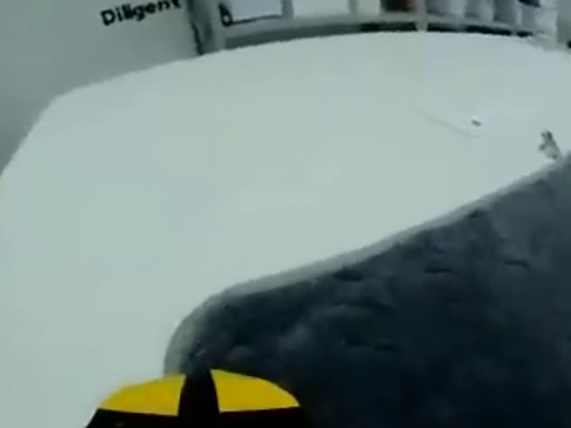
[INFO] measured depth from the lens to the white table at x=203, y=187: 24.4 cm
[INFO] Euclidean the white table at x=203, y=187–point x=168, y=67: 53.8 cm
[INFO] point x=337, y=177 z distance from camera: 24.6 cm
